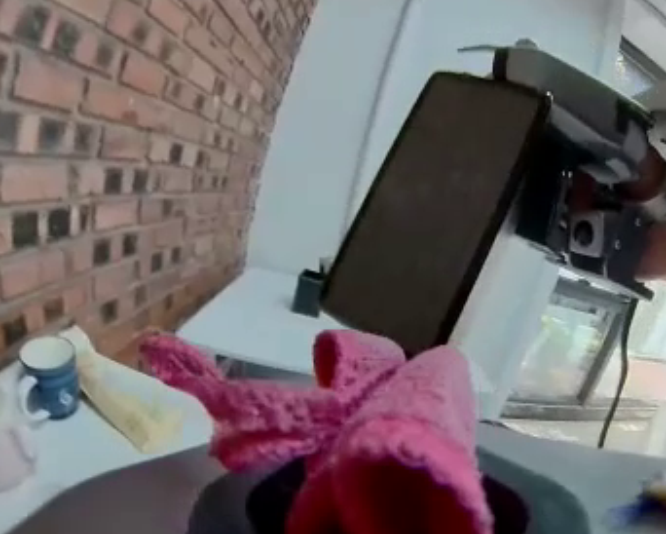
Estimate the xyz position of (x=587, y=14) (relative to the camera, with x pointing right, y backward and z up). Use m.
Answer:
(1.139, -0.792, 1.258)

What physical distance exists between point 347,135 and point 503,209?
1.13 m

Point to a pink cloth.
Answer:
(386,468)

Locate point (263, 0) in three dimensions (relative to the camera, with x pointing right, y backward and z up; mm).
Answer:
(-234, -666, 730)

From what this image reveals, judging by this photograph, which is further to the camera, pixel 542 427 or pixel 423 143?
pixel 542 427

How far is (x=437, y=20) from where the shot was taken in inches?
36.90

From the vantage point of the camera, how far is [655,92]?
0.315 feet

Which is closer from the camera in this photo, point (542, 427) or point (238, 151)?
point (238, 151)

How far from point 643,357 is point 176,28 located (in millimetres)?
3082

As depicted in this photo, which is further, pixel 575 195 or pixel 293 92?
pixel 293 92

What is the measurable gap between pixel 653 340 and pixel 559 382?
35.79 inches

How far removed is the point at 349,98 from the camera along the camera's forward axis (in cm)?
107.5

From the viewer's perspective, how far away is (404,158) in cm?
12.3

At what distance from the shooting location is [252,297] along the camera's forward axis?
0.94 meters

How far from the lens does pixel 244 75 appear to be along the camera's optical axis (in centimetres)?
77.1

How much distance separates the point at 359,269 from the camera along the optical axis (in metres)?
0.13

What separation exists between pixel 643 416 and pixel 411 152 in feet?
9.63

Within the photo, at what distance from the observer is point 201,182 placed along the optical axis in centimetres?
77.2
